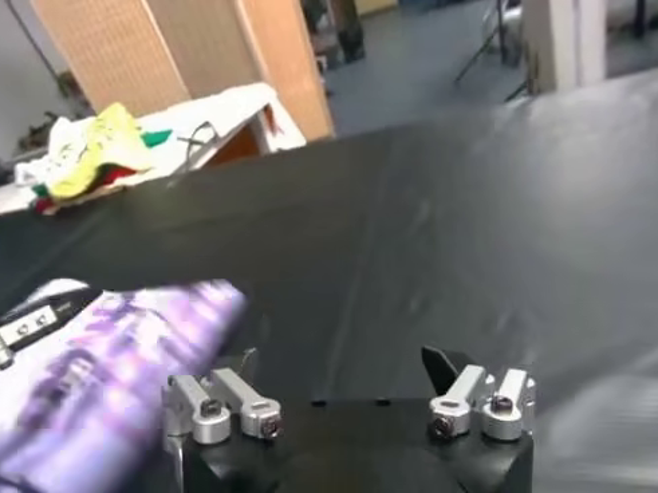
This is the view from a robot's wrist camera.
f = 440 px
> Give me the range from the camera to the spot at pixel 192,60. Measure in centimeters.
228.5 cm
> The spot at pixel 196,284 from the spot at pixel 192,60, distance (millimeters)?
2163 mm
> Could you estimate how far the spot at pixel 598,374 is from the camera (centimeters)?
23.7 cm
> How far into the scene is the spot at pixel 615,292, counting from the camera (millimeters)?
278 mm
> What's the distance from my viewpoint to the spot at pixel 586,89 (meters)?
0.523 m
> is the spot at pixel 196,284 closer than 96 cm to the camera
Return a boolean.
true
